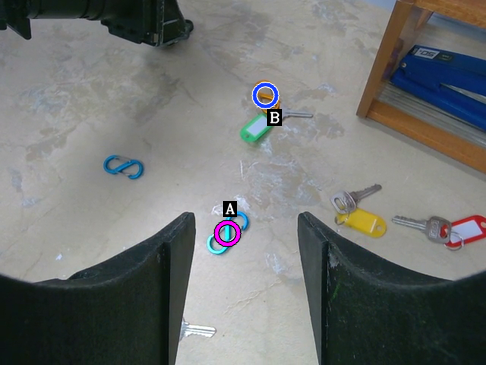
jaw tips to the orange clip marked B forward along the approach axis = 8.9 inches
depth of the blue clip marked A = 12.2 inches
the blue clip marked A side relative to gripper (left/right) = left
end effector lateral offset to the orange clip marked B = right by 0.9 inches
